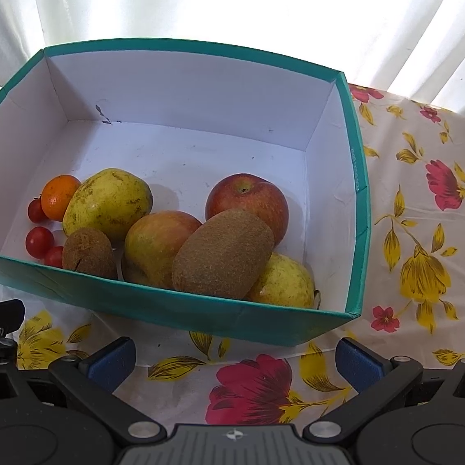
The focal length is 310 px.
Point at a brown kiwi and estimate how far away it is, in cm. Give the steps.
Location: (226, 254)
Edge pixels: (190, 235), (256, 279)
Size in pixels = sqrt((256 - 190)**2 + (279 - 235)**2) = 79 px
Physical size ~ 4.2 cm
Distance = focal length * physical size / size in pixels = 310 * 4.2 / 79 = 16.5 cm
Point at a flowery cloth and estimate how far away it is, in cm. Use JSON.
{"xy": [459, 282], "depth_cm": 27.0}
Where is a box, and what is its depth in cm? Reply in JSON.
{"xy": [183, 115], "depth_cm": 28.1}
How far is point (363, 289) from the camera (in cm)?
13.6
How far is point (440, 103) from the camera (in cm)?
38.3
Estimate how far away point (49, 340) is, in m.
0.21
